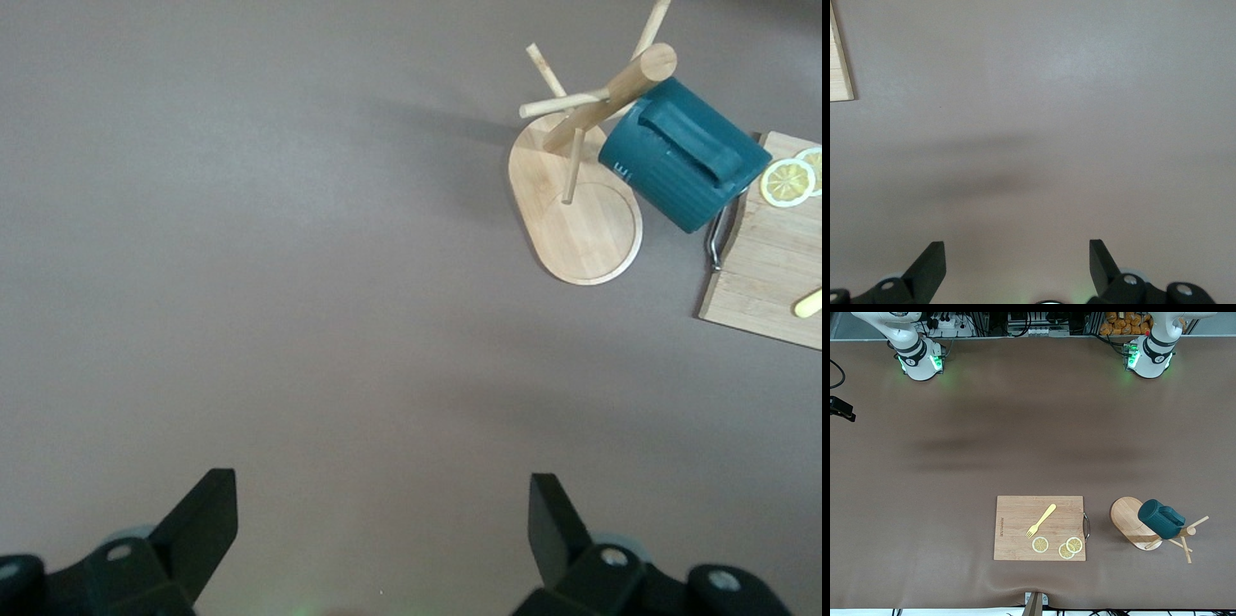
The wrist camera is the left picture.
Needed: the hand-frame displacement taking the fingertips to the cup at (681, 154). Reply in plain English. 20.3cm to the right, 16.0cm up and 20.9cm forward to reach the cup at (681, 154).
